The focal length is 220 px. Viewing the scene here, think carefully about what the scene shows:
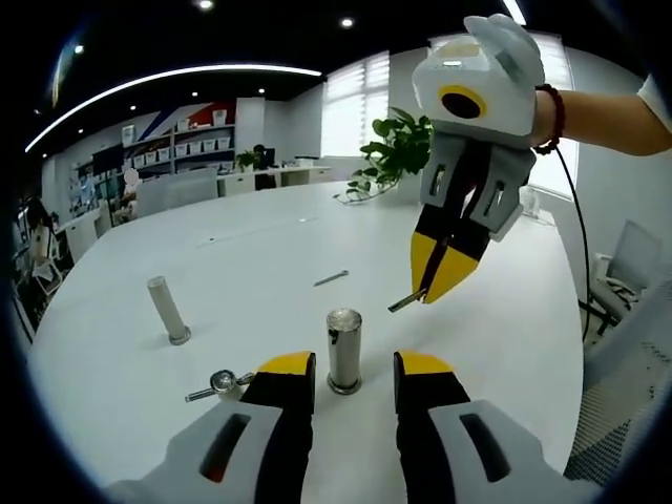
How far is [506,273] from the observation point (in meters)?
0.304

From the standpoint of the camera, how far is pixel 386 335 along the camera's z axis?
0.633 feet

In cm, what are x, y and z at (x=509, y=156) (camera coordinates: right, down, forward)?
(10.3, -6.4, 10.6)

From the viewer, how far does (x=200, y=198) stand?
2.702ft

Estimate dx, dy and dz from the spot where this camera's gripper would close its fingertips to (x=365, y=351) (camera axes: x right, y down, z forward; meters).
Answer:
(0.009, 0.021, 0.060)

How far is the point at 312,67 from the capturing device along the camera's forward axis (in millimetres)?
3088

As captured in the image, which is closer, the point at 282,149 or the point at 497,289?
the point at 497,289

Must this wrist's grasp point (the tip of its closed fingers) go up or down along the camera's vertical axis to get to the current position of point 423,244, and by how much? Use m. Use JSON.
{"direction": "up", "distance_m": 0.067}

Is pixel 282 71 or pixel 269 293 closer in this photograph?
pixel 269 293

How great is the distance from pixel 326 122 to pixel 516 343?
4.412m

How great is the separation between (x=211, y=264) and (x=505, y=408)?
402 mm

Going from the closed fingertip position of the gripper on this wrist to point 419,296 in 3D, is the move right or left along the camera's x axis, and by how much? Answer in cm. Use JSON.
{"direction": "right", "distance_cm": 4.5}

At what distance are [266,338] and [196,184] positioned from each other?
972mm

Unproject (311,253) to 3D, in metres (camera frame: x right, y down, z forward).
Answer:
(-0.062, -0.004, 0.347)

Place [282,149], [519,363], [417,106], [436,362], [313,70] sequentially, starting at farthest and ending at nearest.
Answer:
[282,149] > [313,70] > [417,106] > [519,363] > [436,362]

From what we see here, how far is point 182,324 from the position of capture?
15.9cm

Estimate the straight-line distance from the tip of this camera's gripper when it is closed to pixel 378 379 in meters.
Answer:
0.051

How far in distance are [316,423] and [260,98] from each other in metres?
5.856

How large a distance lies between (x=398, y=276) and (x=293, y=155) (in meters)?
5.272

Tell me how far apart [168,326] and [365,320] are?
0.193m

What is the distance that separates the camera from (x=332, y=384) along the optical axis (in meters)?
0.139

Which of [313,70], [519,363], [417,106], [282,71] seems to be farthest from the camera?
[282,71]

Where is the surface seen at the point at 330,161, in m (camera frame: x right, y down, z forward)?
(-0.365, -1.705, 3.729)

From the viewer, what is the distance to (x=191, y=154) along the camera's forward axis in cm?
344.2

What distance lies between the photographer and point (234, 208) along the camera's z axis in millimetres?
643

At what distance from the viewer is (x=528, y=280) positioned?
0.281 m
